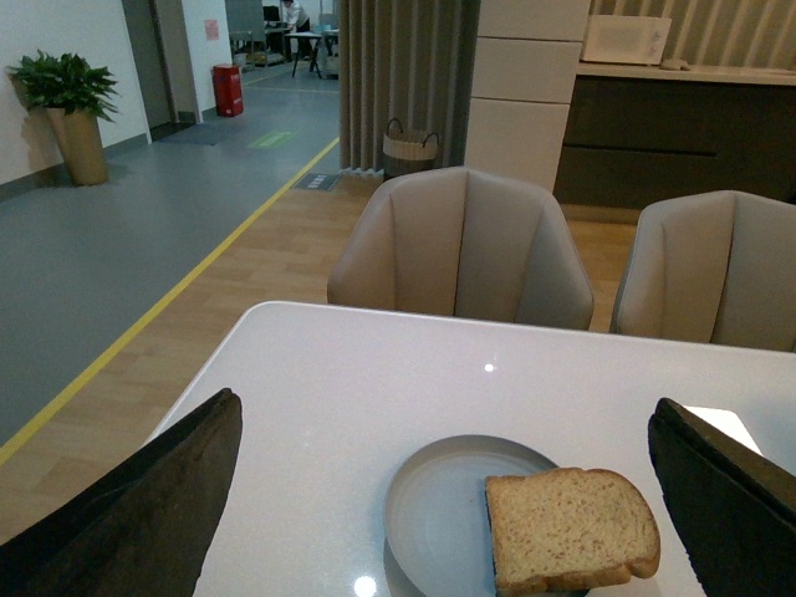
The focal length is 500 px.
Operator: The bread near [571, 529] — depth? Tell me briefly.
Robot: Looks like 42.4 centimetres.
Operator: What vertical jog, in the gripper frame, puts the fingertips in line with the bread near [571, 529]? Answer in a sentence.
Robot: Go 31.0 centimetres down.
Operator: Say whether the arm needs to shift left or right to align with the bread near [571, 529]. Answer in a sentence.
Robot: It's right for the bread near [571, 529].
Operator: How much more forward travel do the fingers need to be level with the plate near [435, 510]? Tell me briefly.
Robot: 24.0 centimetres in the pointing direction.
Operator: In its own camera frame, must the tool tip rise or drop to point straight at the plate near [435, 510]? Tell me briefly.
Robot: Down, toward the plate near [435, 510].
